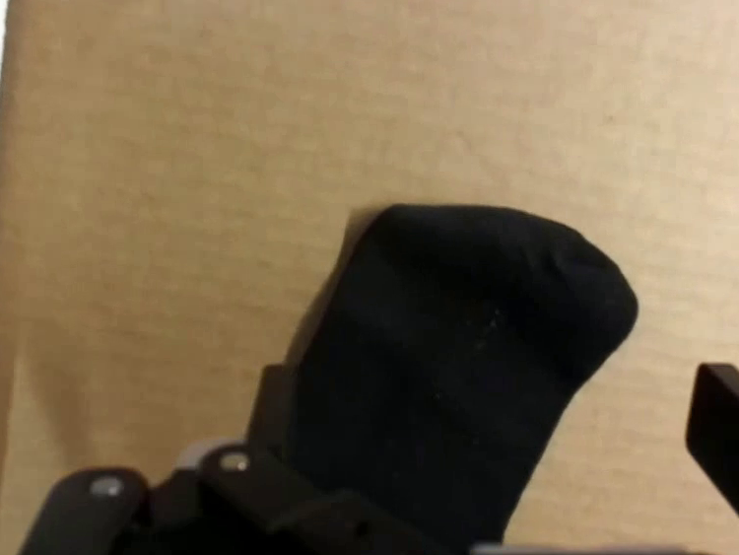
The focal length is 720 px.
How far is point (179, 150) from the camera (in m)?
0.202
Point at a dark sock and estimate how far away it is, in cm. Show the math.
Pixel: (481, 312)
Edge pixels: (330, 302), (560, 416)
Size in the image = √((560 - 330)² + (416 - 302)²) = 257 px
Real size ≈ 7.7 cm
Depth = focal length · real size / size in the image = 720 · 7.7 / 257 = 21.6 cm
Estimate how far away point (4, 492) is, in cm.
21.1
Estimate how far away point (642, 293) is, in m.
0.221
